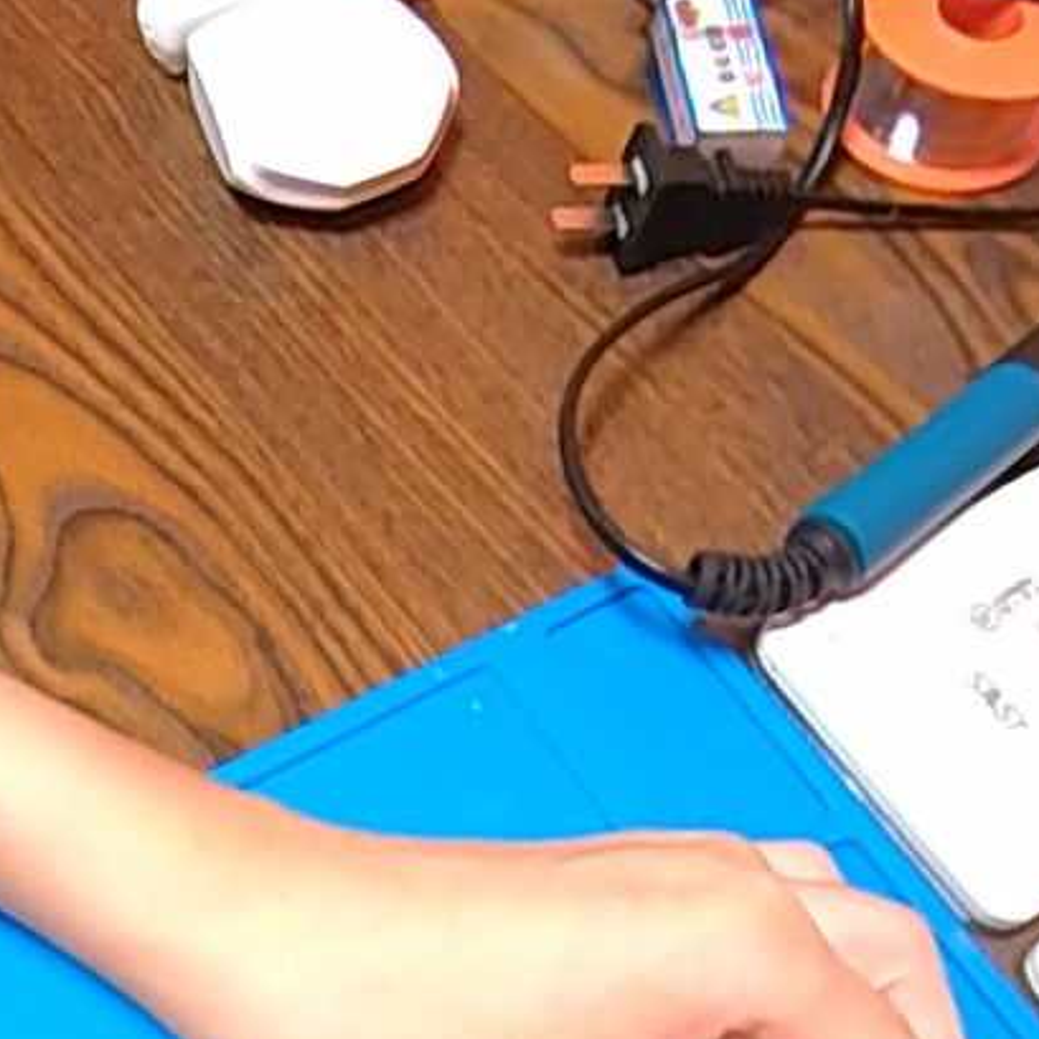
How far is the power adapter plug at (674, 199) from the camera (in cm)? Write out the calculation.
Opposite edges: (553, 211), (788, 211)
Physical size ≈ 5.2 cm
Size in the image = 788 - 553 = 235 px
Focal length ≈ 1570 px
Depth = focal length · physical size / size in the image = 1570 · 5.2 / 235 = 34.7 cm
